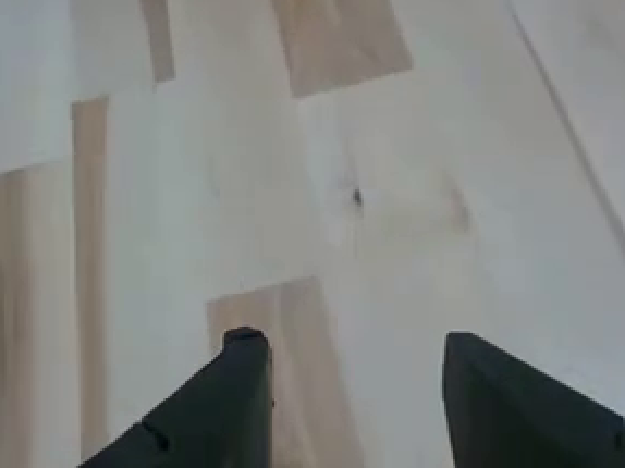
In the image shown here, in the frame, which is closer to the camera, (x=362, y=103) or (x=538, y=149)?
(x=538, y=149)

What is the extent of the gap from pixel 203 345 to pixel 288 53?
4.81 inches

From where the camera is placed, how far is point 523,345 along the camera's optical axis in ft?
0.682

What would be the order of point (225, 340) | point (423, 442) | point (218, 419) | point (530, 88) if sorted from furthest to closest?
point (530, 88)
point (225, 340)
point (423, 442)
point (218, 419)

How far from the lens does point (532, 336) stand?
8.22 inches

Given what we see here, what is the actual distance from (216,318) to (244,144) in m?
0.069

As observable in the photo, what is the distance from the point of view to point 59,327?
0.760 ft

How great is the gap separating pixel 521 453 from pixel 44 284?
0.652 ft

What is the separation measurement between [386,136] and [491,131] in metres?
0.036

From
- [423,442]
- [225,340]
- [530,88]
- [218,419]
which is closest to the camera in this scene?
[218,419]

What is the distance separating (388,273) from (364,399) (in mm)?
41

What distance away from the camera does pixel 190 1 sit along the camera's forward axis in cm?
30.1

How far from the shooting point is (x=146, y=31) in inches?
11.62

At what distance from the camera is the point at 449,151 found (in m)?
0.245

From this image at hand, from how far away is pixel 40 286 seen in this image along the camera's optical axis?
0.789 feet

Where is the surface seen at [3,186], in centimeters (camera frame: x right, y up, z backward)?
(-11.8, 1.8, -26.5)

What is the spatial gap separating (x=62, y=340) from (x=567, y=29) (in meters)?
0.211

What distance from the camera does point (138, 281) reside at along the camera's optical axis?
236 millimetres

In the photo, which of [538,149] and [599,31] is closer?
[538,149]

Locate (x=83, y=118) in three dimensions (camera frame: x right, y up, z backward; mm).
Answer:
(-90, 45, -276)

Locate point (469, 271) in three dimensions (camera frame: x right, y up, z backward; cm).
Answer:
(4.8, -1.2, -22.2)

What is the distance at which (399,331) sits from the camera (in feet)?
0.705

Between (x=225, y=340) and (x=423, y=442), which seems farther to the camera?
(x=225, y=340)
